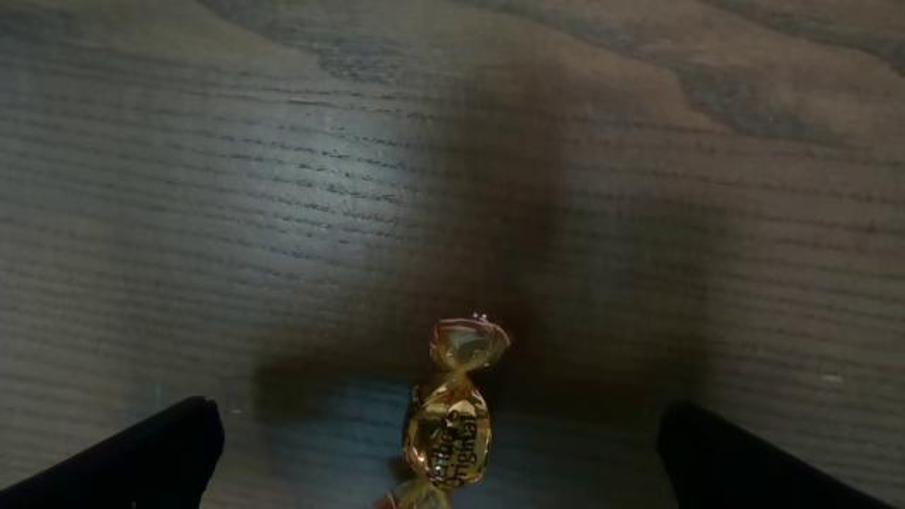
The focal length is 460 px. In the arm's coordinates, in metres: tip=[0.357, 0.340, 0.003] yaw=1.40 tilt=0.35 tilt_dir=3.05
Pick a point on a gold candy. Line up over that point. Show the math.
Gold candy: pixel (450, 422)
Where the gripper would land: (451, 395)
Gap right in the image ~ 0.000 m
Gap up in the image ~ -0.005 m
Image right, in the arm's axes = (cos(yaw), sin(yaw)) = (cos(1.40), sin(1.40)) = (0.170, 0.985)
Image up, in the arm's axes = (-sin(yaw), cos(yaw)) = (-0.985, 0.170)
Move = gap right * image right + gap up * image up = 0.000 * (0.170, 0.985) + (-0.005) * (-0.985, 0.170) = (0.005, -0.001) m
New position = tip + move = (0.357, 0.340) + (0.005, -0.001) = (0.362, 0.339) m
Distance to move = sqrt(0.005**2 + (-0.001)**2) = 0.005 m
Lined up before the move (within 0.02 m)? 0.005 < 0.02, so yes
